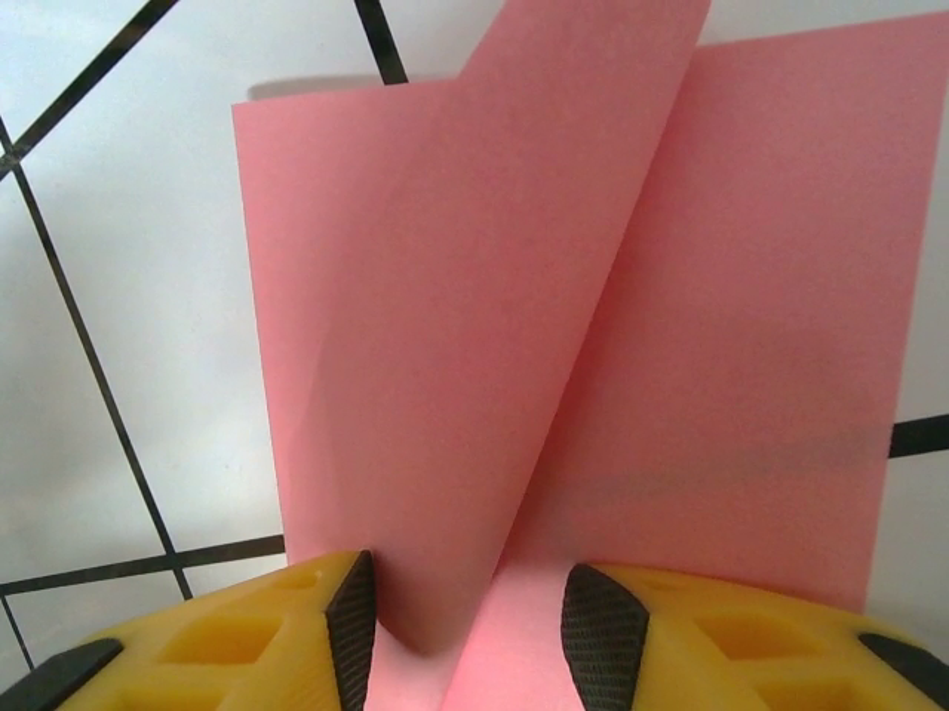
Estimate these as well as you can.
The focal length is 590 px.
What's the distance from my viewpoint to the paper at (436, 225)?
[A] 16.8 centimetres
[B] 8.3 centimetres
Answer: B
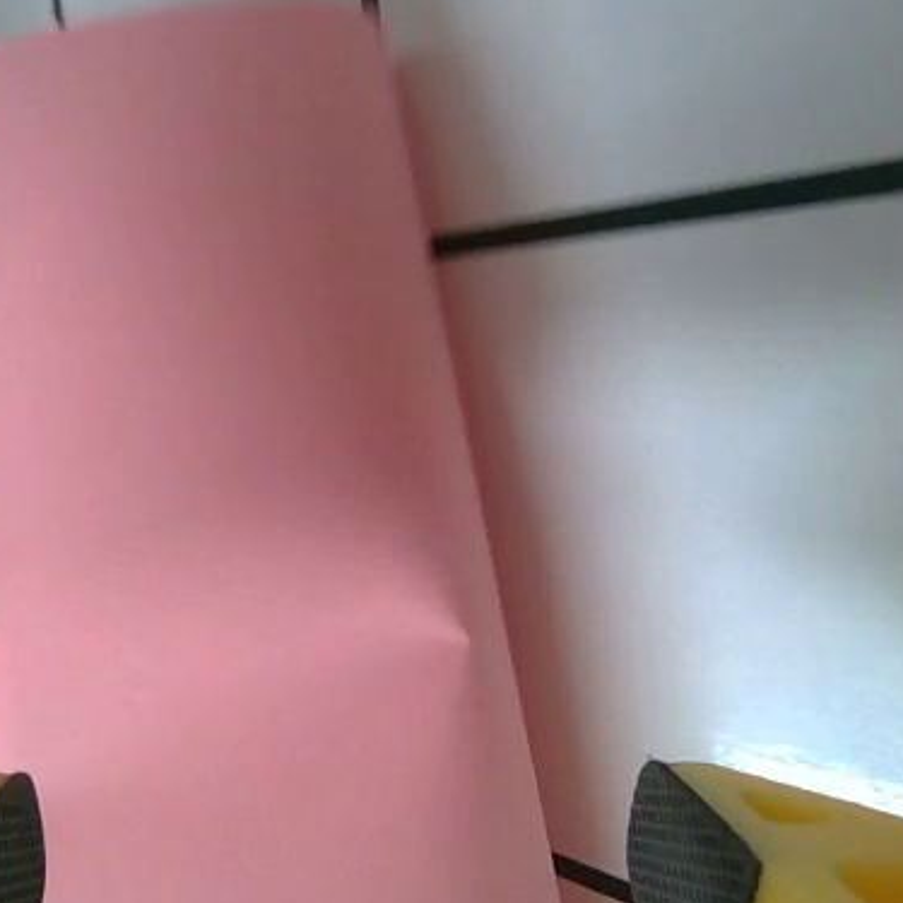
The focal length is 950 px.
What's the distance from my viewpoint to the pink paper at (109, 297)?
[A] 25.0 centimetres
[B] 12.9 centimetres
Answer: B
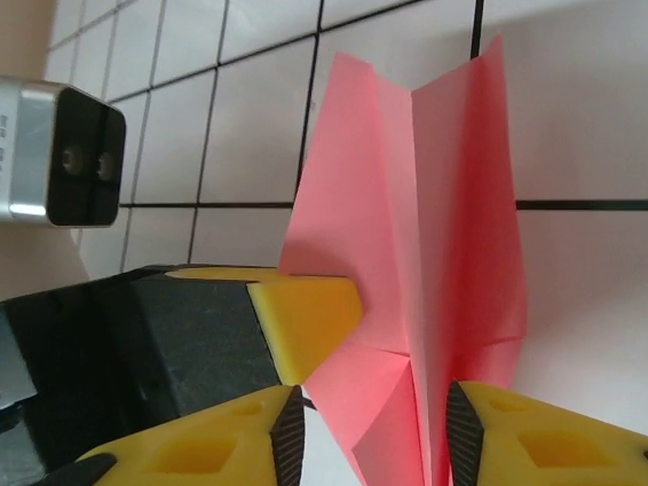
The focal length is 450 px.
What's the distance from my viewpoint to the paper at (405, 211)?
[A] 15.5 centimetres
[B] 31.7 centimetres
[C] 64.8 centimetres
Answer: A
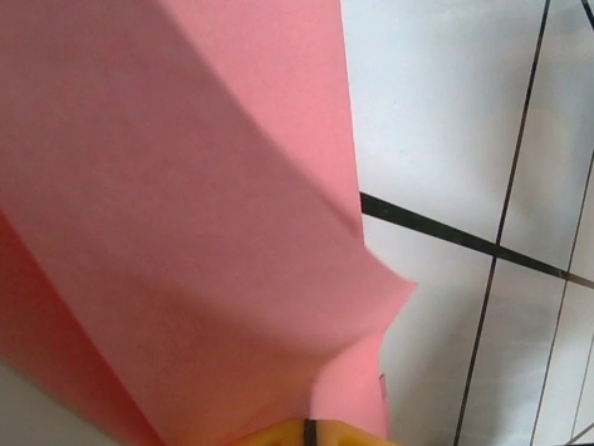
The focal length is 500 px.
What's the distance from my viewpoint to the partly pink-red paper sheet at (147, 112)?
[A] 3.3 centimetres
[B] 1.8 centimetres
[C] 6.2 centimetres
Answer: C
